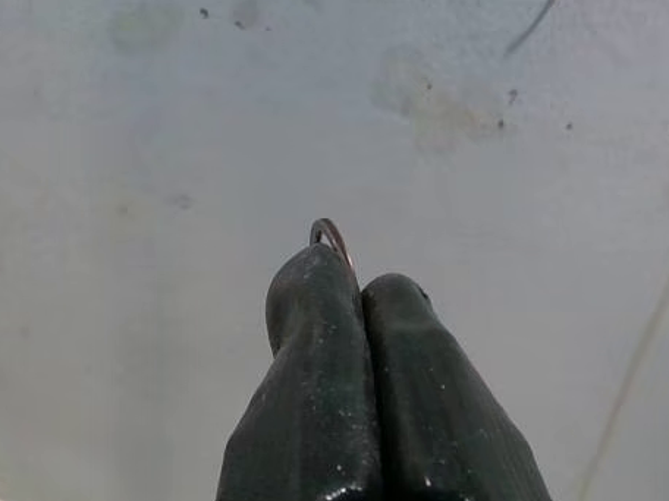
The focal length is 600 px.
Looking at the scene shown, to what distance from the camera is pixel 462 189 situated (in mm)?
541

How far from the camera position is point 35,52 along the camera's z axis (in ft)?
2.010

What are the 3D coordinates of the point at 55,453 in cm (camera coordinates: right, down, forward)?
(-39.9, 29.0, 82.3)

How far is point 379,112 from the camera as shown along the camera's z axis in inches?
21.16

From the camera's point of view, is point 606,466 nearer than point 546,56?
No

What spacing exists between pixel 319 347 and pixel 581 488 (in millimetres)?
652

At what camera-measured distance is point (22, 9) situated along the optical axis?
60.0cm

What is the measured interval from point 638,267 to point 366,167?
0.255 metres

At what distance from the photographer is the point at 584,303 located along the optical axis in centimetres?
54.8

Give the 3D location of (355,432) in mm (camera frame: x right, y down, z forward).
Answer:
(2, 18, 59)

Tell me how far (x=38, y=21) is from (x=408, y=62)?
14.78 inches

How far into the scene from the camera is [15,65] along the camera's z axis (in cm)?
62.5

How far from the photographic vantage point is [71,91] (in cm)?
61.5

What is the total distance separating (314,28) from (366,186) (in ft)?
0.479

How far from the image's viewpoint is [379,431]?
64mm

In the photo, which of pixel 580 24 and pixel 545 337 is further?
pixel 545 337

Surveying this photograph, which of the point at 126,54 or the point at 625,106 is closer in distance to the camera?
the point at 625,106

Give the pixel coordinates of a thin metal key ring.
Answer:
(329,235)
